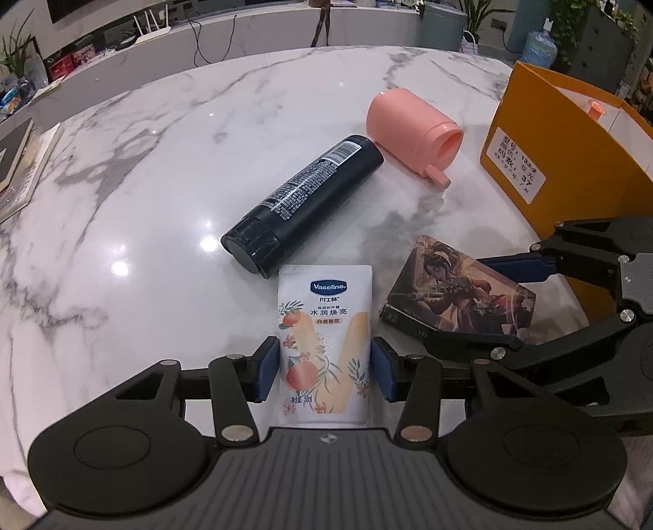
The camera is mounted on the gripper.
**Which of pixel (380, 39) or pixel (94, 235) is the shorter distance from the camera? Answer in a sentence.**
Pixel (94, 235) is closest.

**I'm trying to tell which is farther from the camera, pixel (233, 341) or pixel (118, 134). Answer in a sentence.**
Pixel (118, 134), it's more distant.

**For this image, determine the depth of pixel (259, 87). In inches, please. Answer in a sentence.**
It's 13.5 in away.

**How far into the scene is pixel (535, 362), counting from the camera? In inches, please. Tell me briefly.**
Looks like 3.7 in.

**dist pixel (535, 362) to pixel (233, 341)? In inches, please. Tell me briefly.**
Approximately 6.2 in.

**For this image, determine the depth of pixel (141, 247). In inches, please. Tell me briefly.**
Depth: 8.1 in.

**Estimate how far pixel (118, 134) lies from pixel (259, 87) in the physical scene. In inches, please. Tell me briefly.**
7.8 in or so.

